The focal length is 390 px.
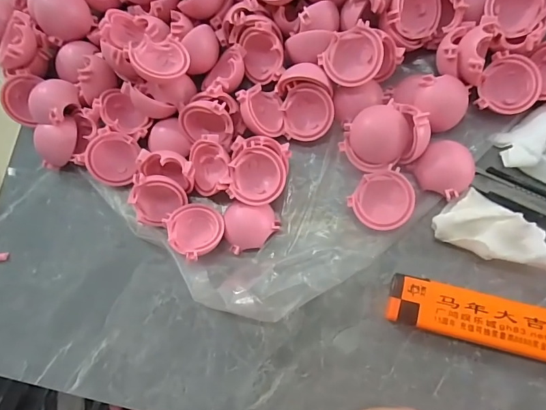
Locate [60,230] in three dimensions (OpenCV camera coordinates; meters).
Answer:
(-0.123, 0.015, 0.225)

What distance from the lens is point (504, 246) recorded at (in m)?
0.182

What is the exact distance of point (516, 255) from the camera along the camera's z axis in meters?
0.178

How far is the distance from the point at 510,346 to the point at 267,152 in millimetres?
144

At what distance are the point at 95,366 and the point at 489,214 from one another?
214 mm

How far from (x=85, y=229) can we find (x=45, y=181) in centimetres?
4.1

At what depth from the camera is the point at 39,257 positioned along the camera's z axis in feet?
0.730

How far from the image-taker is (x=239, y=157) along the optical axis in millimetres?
202

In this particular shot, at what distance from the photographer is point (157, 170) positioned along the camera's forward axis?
0.212 metres

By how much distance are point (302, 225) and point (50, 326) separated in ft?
0.484

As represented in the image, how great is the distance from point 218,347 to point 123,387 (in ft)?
0.177

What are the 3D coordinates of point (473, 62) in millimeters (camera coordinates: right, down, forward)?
(98, -69, 189)

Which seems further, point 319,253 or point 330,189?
point 330,189

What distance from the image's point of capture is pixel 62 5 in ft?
0.743

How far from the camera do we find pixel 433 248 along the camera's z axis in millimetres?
200

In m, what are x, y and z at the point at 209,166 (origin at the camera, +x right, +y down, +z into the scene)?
(-0.036, -0.022, 0.219)

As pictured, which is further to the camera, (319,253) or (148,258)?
(148,258)

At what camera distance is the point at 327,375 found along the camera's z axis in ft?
0.635

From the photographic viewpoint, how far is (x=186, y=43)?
21.0 cm

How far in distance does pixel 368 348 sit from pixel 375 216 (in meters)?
0.066
